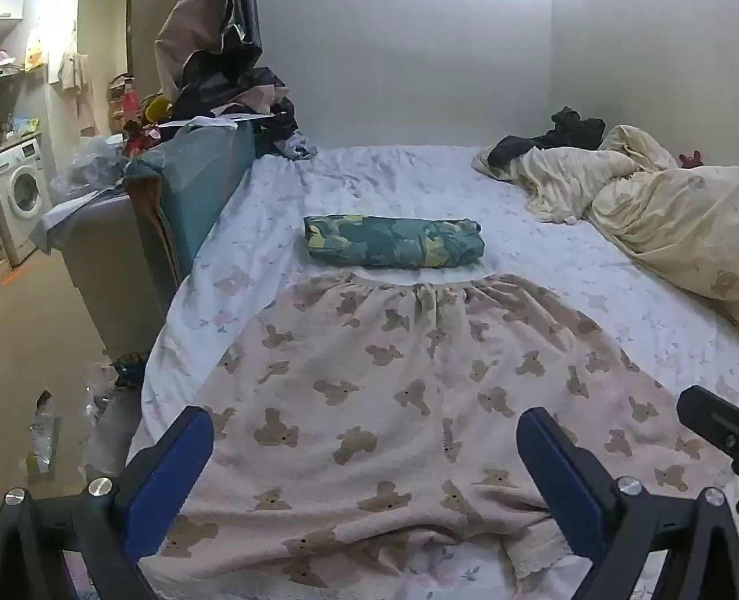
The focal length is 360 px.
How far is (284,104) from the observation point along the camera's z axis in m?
1.20

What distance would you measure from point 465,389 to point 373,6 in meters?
1.64

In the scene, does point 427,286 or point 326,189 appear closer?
point 427,286

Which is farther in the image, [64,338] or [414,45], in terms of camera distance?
[414,45]

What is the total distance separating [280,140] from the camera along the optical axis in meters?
1.28

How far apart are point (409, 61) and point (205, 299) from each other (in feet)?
4.82

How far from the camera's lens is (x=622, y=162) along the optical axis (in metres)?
0.83

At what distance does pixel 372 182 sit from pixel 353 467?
869 mm

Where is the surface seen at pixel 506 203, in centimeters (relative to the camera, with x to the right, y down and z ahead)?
(38.8, -27.6, 94.2)

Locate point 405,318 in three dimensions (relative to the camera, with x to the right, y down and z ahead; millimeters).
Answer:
(48, 25, 476)

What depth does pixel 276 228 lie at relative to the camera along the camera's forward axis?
68.2cm

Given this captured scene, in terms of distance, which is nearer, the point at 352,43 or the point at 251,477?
the point at 251,477

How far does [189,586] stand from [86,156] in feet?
3.27

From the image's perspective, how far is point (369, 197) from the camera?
0.89m

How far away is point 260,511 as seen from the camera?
0.763 feet

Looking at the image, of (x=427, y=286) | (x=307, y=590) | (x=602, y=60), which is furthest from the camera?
(x=602, y=60)

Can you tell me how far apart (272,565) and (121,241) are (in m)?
0.71

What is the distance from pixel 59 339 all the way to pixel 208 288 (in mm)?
1132

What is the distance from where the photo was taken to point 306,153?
4.173 feet

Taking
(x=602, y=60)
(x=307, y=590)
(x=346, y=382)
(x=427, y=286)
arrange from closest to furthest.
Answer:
(x=307, y=590) < (x=346, y=382) < (x=427, y=286) < (x=602, y=60)

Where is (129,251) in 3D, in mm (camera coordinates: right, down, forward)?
(-517, -108, 646)

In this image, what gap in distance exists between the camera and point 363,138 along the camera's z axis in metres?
1.53

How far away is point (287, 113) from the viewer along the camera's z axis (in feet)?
4.00
